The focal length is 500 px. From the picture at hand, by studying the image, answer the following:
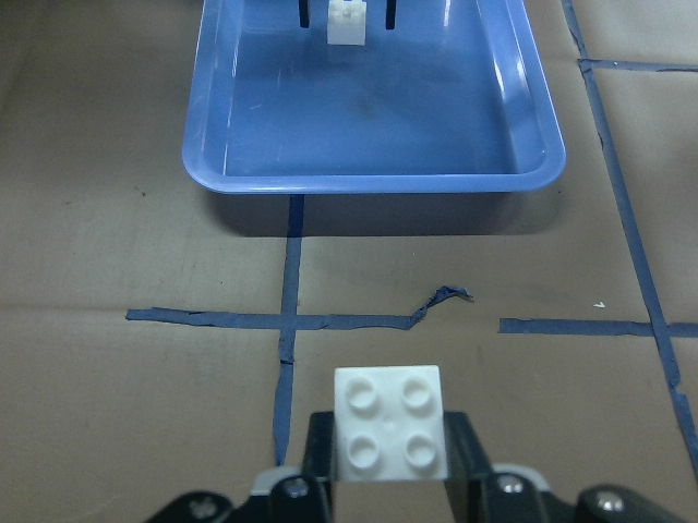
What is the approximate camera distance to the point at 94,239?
0.342 meters

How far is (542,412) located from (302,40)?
0.351m

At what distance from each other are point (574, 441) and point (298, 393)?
0.162 metres

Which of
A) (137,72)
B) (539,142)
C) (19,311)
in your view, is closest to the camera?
(19,311)

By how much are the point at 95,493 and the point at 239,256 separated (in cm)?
15.8

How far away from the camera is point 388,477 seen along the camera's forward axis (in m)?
0.136

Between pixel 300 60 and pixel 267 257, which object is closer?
pixel 267 257

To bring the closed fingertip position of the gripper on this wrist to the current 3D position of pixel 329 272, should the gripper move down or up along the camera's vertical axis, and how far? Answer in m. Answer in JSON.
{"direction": "up", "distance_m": 0.050}

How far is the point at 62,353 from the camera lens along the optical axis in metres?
0.305

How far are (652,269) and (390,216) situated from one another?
0.182m

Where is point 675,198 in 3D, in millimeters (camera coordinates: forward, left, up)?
(371, -236, 44)

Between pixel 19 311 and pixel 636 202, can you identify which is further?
pixel 636 202

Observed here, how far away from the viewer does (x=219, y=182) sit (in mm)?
327

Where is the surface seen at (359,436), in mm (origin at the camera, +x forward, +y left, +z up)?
(139, -1, -49)

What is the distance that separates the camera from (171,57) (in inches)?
16.79

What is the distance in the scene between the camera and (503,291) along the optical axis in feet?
1.089

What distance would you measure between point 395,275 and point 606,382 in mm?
145

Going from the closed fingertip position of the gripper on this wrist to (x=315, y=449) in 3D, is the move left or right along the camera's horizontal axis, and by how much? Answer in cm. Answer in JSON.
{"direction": "left", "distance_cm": 2.1}

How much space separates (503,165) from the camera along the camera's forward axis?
380mm

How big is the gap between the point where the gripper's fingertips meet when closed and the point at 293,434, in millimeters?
141

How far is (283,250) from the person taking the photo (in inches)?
13.46

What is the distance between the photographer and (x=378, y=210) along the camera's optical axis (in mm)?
359

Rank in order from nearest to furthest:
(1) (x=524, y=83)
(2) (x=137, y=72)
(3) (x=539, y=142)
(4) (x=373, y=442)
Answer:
(4) (x=373, y=442), (3) (x=539, y=142), (1) (x=524, y=83), (2) (x=137, y=72)

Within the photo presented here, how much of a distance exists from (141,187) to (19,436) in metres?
0.175

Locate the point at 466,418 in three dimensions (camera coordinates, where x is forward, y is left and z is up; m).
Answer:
(0.143, -0.031, -0.046)

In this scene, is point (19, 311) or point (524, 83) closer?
point (19, 311)

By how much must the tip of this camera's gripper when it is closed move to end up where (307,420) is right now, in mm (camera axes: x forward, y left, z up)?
(131, 39, -34)
